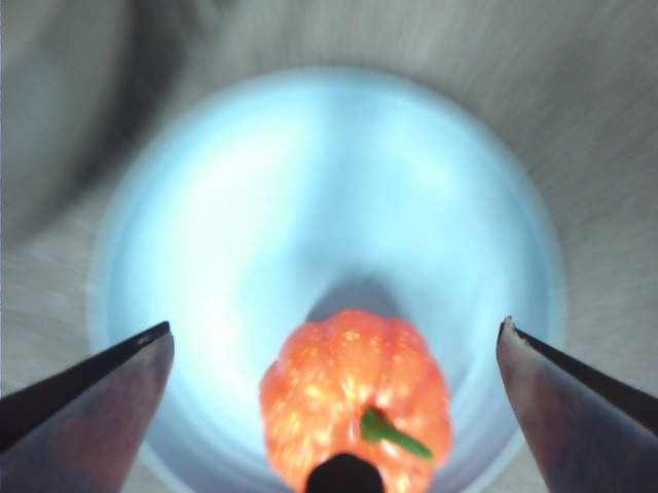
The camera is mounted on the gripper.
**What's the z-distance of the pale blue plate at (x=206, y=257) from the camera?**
Approximately 8.7 inches.

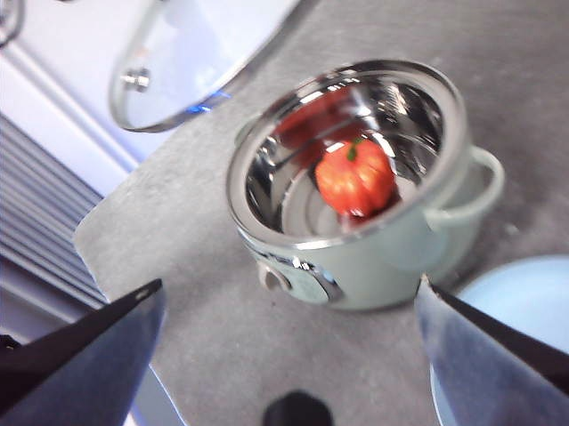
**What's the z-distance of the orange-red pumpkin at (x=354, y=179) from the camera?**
Approximately 15.1 inches.

